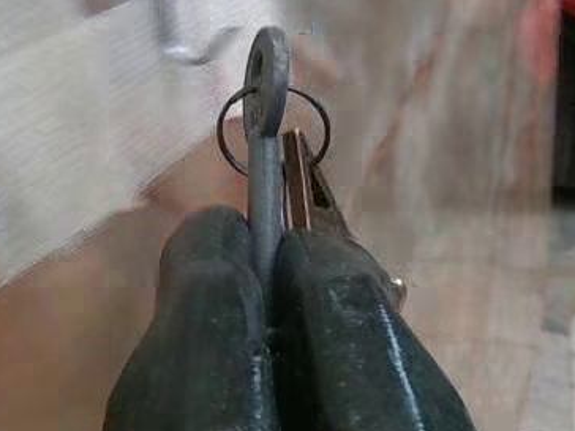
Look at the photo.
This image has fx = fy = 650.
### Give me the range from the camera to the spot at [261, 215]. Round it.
10cm.

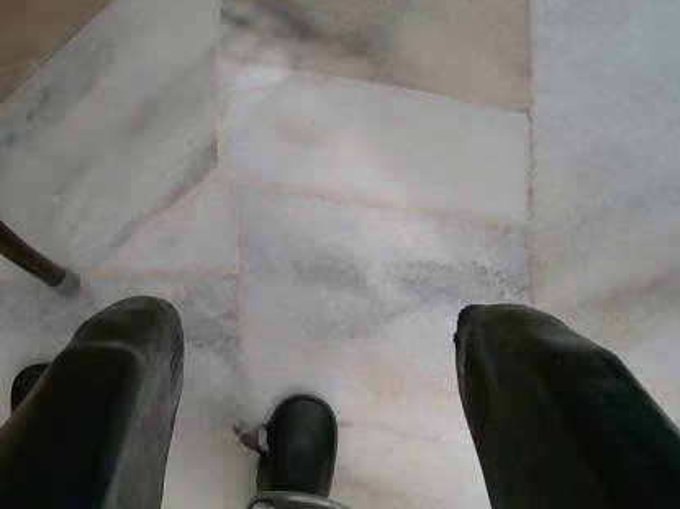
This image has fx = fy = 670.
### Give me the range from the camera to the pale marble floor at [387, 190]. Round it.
68cm.

